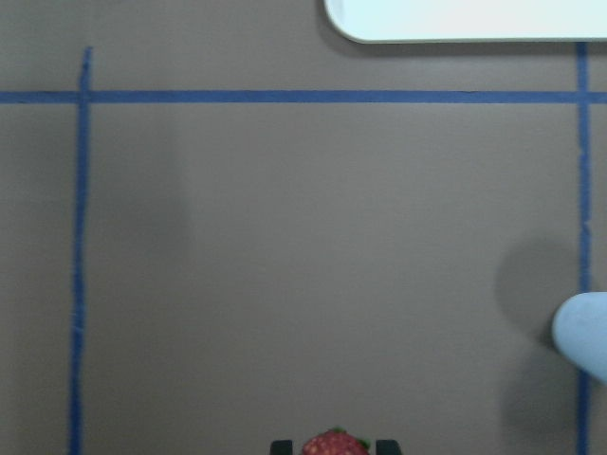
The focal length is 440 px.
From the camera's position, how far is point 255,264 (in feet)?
1.141

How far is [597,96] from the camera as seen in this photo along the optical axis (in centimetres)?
36.3

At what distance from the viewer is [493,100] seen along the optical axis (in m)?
0.359

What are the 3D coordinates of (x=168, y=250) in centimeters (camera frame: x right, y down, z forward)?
(-10.6, 1.6, 34.5)

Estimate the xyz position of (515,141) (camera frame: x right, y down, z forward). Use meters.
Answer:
(0.172, -0.072, 0.359)

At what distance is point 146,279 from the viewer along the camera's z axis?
344 mm

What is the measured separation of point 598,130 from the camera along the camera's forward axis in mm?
362

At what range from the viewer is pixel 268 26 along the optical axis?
35.2 cm

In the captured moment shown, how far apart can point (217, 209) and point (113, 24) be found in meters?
0.169

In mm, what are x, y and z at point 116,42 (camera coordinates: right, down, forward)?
(-148, -148, 347)

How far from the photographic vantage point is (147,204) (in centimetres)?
34.5

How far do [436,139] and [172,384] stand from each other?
285 millimetres

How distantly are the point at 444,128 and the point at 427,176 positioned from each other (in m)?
0.042

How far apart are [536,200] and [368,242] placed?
142 mm

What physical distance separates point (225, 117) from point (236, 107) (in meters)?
0.012

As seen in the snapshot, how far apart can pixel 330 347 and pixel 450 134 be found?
0.196 metres

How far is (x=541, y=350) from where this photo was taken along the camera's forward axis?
0.356 meters

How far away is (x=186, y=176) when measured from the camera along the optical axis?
1.139 feet
